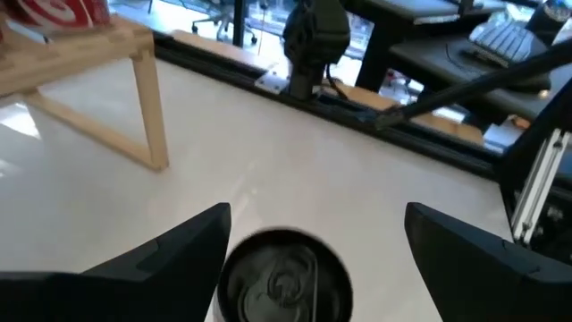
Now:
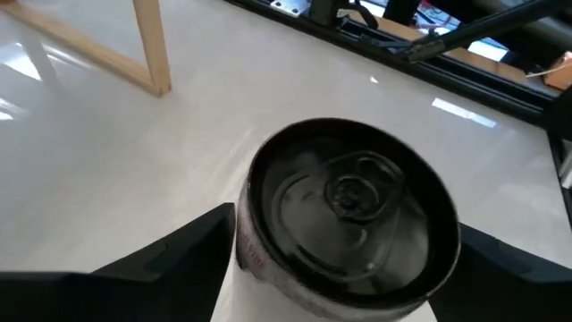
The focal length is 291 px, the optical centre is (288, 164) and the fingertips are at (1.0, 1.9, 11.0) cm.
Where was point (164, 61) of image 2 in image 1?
[162, 141]
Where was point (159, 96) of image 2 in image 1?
[157, 171]
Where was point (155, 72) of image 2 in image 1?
[154, 151]
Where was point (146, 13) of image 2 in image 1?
[148, 99]
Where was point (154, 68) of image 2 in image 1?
[153, 147]
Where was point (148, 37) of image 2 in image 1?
[150, 120]
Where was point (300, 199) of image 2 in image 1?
[255, 298]
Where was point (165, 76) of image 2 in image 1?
[164, 154]
